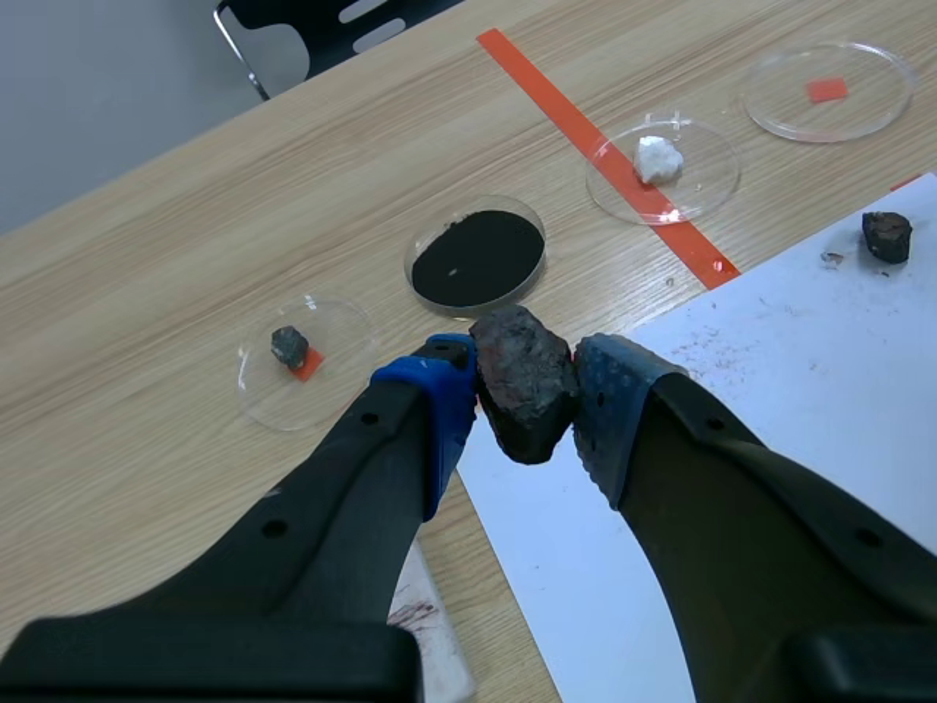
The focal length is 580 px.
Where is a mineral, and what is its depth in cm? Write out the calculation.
Location: (520, 374)
Edge pixels: (515, 305), (539, 463)
Size in the image = √((539 − 515)² + (463 − 305)²) = 160 px
True size ≈ 3.4 cm
Distance = focal length × true size ÷ size in the image = 580 × 3.4 ÷ 160 = 12.3 cm
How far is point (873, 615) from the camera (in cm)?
6.2
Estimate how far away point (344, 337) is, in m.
0.344
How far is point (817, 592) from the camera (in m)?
0.069
